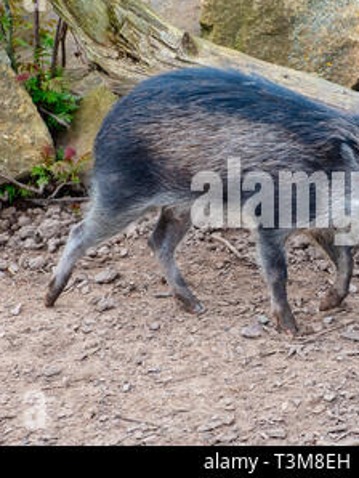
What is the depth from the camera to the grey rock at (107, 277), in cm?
512.1
